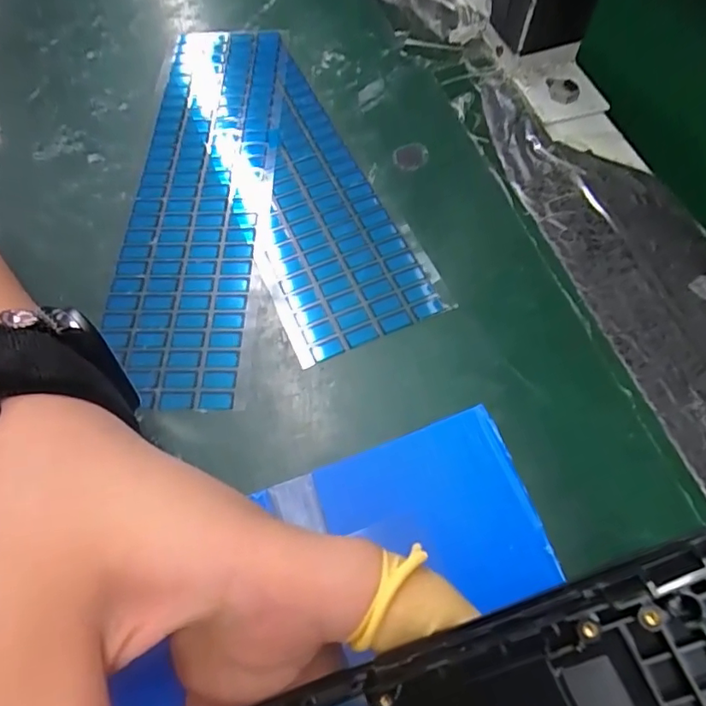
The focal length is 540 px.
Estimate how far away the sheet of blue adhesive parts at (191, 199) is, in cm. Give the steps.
Opposite edges: (212, 32), (161, 409)
Actual size ≈ 19.3 cm
Size in the image = √((212 - 161)² + (409 - 32)²) = 380 px
Distance from the camera = focal length · actual size / size in the image = 540 · 19.3 / 380 = 27.4 cm
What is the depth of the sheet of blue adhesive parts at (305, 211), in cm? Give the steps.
Opposite edges: (211, 31), (350, 348)
Actual size ≈ 18.0 cm
Size in the image = √((350 - 211)² + (348 - 31)²) = 346 px
Distance from the camera = focal length · actual size / size in the image = 540 · 18.0 / 346 = 28.1 cm
